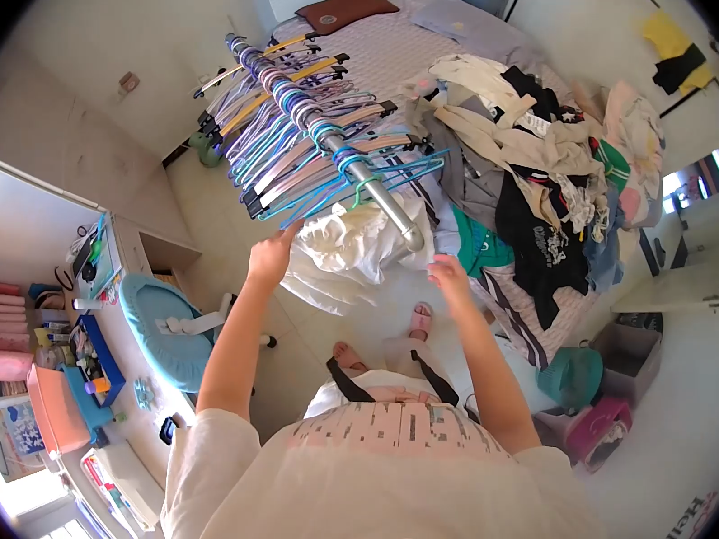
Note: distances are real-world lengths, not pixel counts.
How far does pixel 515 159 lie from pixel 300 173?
0.62 m

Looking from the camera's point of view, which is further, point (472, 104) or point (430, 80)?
point (430, 80)

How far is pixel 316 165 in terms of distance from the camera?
19.88 inches

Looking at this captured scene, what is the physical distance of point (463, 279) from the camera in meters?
0.46

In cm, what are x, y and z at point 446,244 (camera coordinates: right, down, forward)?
(31.6, -9.0, 97.3)

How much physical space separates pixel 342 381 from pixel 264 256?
27.8 centimetres

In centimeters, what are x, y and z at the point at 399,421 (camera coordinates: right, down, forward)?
(4.3, 16.6, 26.9)

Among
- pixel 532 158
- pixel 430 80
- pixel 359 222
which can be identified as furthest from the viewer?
pixel 430 80

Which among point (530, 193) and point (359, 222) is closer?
point (359, 222)

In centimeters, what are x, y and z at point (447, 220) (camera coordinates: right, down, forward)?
(30.3, -16.9, 91.7)

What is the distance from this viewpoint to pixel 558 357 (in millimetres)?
1032

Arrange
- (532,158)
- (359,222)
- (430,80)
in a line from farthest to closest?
(430,80) → (532,158) → (359,222)

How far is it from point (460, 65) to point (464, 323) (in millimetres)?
843

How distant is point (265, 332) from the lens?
4.000ft

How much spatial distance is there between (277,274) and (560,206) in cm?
84.1

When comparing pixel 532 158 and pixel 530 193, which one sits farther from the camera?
pixel 530 193

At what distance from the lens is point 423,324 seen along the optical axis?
50.24 inches

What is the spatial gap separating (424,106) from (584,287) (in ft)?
2.86

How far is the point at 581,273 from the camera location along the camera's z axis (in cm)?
78.7

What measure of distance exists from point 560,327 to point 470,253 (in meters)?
0.42

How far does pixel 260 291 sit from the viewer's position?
44.1 centimetres

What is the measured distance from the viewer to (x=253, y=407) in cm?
129.1

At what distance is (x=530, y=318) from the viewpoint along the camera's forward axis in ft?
2.72
